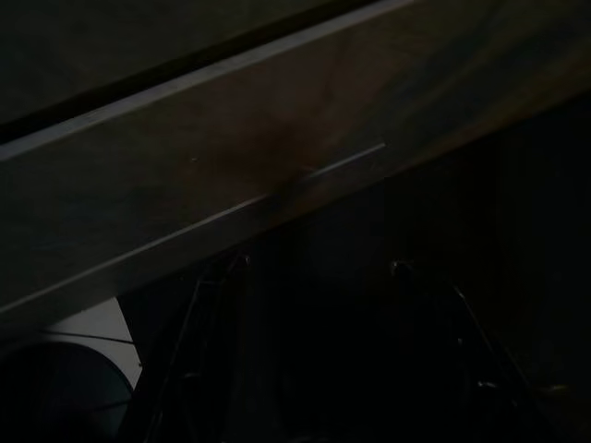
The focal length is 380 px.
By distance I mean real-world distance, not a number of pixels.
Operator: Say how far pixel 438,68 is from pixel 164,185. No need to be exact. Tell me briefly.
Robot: Around 213 millimetres.
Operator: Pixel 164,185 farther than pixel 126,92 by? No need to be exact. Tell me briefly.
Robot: Just about 107 millimetres.
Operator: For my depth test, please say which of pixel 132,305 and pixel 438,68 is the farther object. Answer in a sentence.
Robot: My answer is pixel 132,305.
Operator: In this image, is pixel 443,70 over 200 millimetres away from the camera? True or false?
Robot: true
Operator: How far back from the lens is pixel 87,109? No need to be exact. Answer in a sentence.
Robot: It's roughly 143 millimetres from the lens.
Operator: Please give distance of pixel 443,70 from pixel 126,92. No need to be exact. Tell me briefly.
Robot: ~230 millimetres
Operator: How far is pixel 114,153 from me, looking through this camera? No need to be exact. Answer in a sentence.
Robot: Its depth is about 181 millimetres.
